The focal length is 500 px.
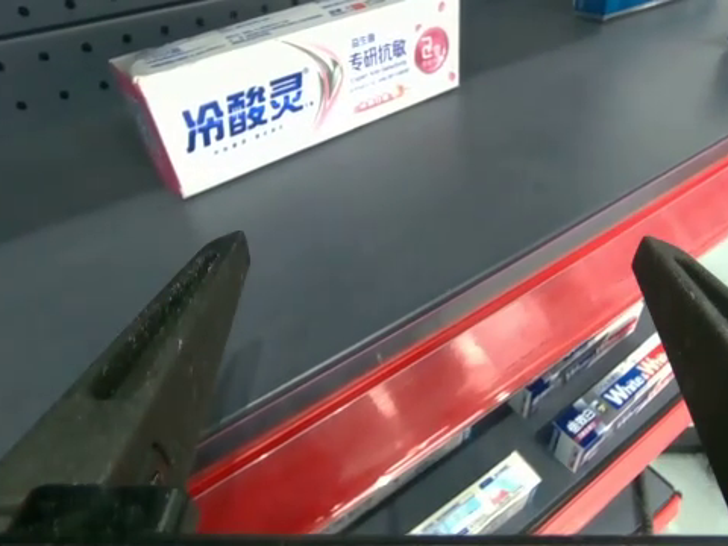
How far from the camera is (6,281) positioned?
0.218m

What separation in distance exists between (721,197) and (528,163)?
105 millimetres

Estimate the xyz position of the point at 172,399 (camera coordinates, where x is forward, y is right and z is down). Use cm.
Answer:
(9.0, -3.4, 2.3)

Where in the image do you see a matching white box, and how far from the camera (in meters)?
(288, 91), 0.255 meters

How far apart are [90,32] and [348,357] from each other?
11.10 inches

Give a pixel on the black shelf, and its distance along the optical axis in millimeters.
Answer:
[417,260], 204 millimeters

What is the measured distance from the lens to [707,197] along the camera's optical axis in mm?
240

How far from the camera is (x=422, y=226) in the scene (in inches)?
8.62

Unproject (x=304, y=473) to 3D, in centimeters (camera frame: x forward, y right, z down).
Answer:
(16.3, -1.9, 6.6)

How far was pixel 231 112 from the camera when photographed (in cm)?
24.3

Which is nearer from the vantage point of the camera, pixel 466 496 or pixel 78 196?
pixel 78 196

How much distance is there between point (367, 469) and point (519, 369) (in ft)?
0.237

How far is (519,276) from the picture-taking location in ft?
0.651

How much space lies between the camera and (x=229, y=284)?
12.3 cm

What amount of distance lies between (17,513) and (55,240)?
201mm

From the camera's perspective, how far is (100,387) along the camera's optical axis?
0.278 ft

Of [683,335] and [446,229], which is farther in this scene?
[446,229]

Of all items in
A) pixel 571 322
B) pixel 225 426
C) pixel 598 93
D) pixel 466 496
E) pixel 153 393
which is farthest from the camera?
pixel 466 496

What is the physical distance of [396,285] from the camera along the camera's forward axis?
0.195 meters
